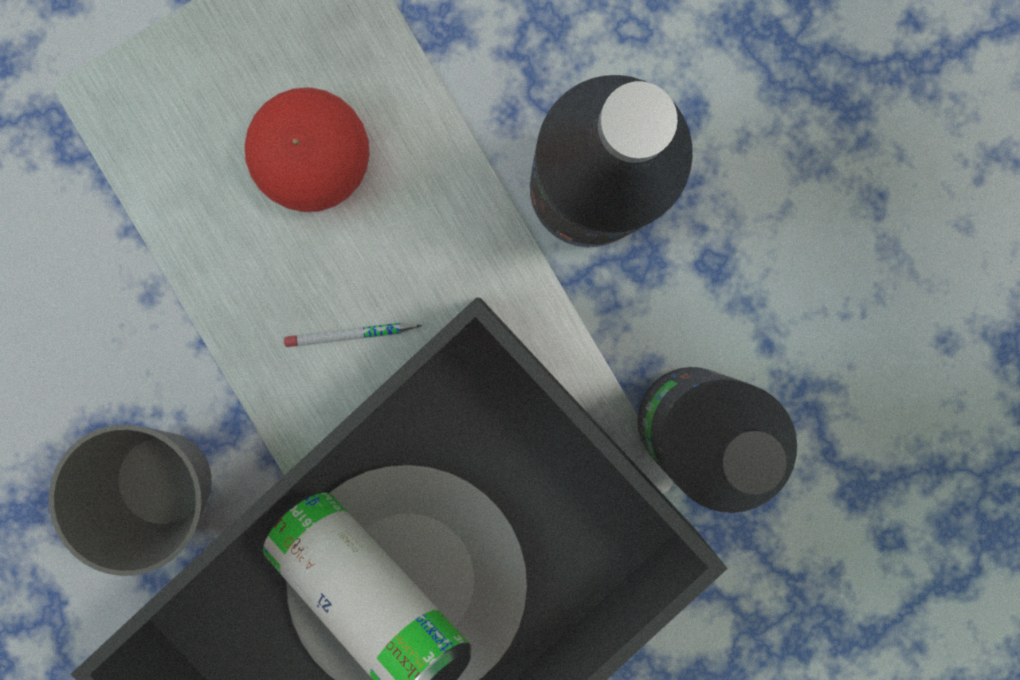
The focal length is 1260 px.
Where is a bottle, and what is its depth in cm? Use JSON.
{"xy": [609, 160], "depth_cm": 53.4}
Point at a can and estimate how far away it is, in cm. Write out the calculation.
Pixel: (362, 593)
Opposite edges: (331, 630), (398, 568)
Size in pixels = sqrt((398 - 331)**2 + (630 - 568)**2) = 91 px
Actual size ~ 5.1 cm
Depth = focal length * actual size / size in pixels = 1260 * 5.1 / 91 = 70.6 cm
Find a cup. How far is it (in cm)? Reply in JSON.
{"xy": [128, 498], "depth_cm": 80.0}
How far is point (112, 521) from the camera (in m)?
0.774
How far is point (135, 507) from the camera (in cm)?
80.0
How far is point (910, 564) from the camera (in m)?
0.806
